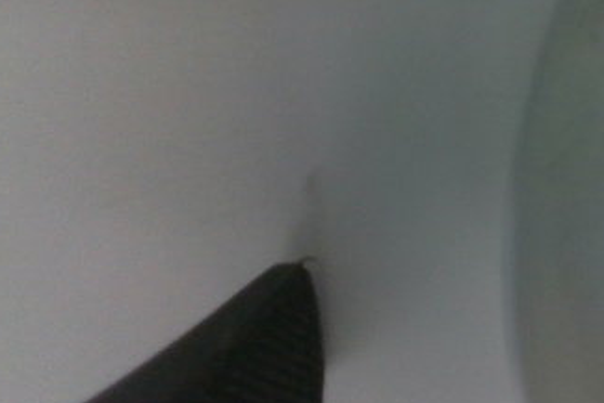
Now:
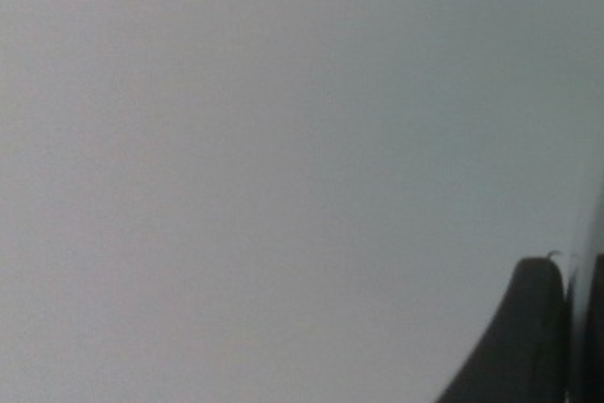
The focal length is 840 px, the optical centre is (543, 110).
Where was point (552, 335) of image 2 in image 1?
on the gripper
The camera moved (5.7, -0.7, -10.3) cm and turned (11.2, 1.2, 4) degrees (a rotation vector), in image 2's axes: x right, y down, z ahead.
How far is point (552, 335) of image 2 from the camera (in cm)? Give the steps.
Match in image 1: it moves with the camera, so can't triangulate
Depth: about 9.5 cm
